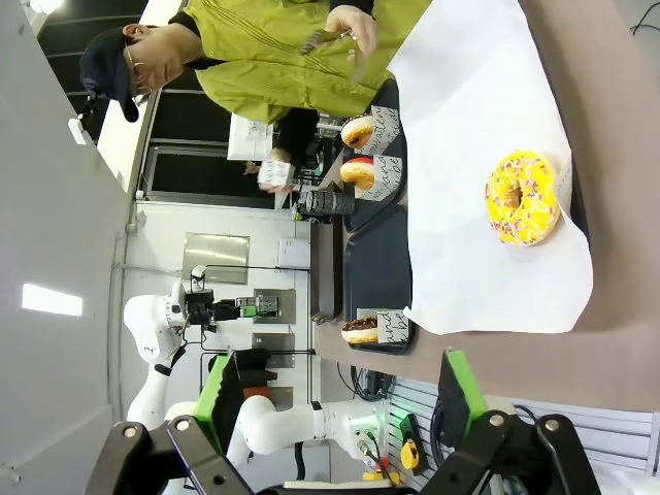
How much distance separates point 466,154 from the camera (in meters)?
0.423

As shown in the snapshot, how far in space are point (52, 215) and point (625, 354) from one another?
299.7 cm

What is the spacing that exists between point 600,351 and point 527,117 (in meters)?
0.233

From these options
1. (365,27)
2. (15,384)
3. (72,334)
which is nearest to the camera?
(365,27)

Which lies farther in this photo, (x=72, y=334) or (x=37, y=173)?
(x=72, y=334)

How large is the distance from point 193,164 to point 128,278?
4.980 ft

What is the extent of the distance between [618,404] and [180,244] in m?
4.246

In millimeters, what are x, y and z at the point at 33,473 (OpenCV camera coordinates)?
(-1974, 1457, 1669)

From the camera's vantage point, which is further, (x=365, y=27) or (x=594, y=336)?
(x=365, y=27)

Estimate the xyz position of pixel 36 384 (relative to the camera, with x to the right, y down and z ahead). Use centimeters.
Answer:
(-198.7, 86.2, 195.1)

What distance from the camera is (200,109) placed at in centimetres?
412.6

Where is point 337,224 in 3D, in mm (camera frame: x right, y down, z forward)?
(35, -92, 984)

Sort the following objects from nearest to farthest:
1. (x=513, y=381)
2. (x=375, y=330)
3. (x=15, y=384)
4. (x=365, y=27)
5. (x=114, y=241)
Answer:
(x=513, y=381) < (x=365, y=27) < (x=375, y=330) < (x=15, y=384) < (x=114, y=241)

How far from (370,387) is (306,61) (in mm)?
866

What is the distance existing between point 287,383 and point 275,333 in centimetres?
59.3

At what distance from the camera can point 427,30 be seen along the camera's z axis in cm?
46.1

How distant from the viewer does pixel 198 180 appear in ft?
13.675

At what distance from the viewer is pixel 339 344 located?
99.6 cm

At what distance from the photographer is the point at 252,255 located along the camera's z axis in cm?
418.8

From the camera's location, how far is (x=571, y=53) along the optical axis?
273 mm

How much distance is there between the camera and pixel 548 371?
0.315 metres

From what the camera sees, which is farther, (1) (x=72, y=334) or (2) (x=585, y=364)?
(1) (x=72, y=334)

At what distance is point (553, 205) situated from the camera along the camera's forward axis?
0.280 metres
